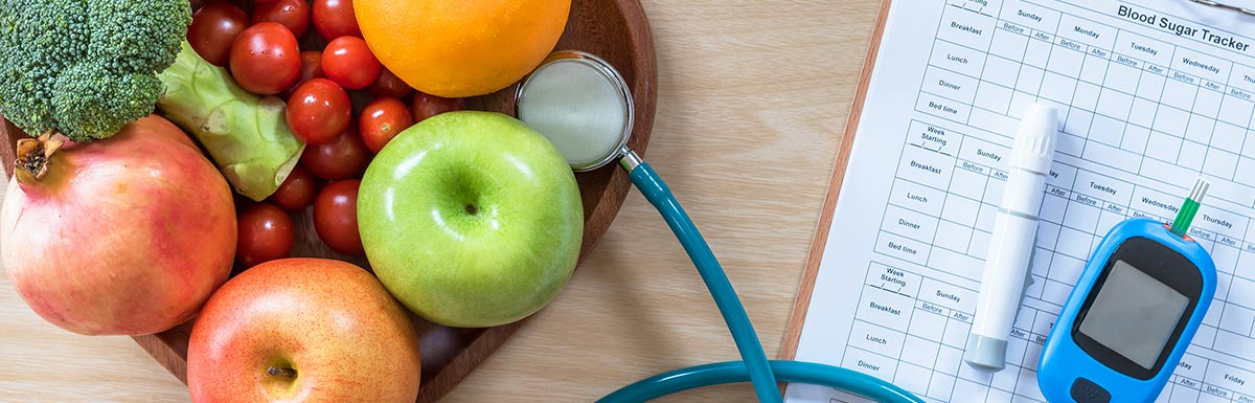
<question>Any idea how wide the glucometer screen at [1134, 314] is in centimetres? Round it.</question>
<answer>3</answer>
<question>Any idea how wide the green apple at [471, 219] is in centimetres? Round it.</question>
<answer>8</answer>
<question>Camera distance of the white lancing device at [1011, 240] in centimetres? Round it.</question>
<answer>48</answer>
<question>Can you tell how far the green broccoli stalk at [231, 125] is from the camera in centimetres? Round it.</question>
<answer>46</answer>
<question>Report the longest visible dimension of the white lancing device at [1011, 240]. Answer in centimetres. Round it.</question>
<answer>10</answer>
